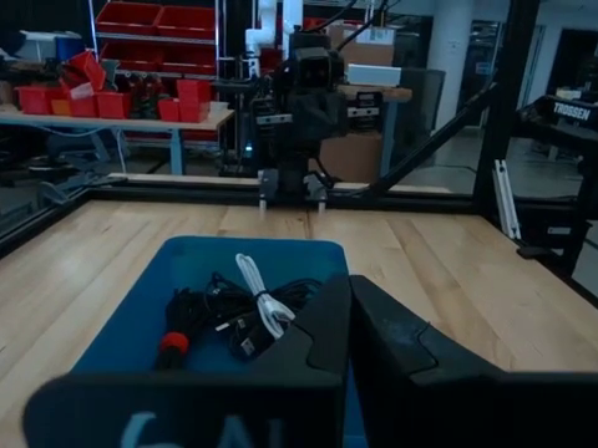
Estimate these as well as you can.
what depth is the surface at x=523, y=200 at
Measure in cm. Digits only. 80.9
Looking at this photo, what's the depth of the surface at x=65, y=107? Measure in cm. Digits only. 219.0
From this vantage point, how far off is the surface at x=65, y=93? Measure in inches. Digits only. 86.1
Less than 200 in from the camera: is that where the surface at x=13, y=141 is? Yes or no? Yes.
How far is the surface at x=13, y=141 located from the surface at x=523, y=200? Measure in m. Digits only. 4.043
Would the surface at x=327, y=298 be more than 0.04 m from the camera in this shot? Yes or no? Yes.
